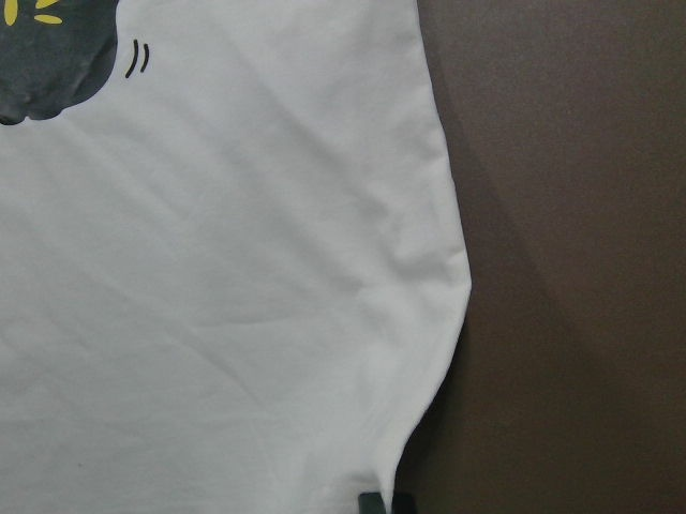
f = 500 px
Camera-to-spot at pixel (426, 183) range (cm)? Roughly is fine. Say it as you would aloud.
Twenty-three centimetres.
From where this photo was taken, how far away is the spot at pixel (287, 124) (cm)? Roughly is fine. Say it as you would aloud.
Twenty-five centimetres.
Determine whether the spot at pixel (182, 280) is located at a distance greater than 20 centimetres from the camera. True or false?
True.
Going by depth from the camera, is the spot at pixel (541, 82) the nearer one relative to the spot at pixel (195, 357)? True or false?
True.
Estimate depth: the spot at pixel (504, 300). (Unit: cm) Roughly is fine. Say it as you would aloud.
Twenty-two centimetres.
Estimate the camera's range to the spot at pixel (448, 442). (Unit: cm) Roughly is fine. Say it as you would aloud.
Twenty-two centimetres.
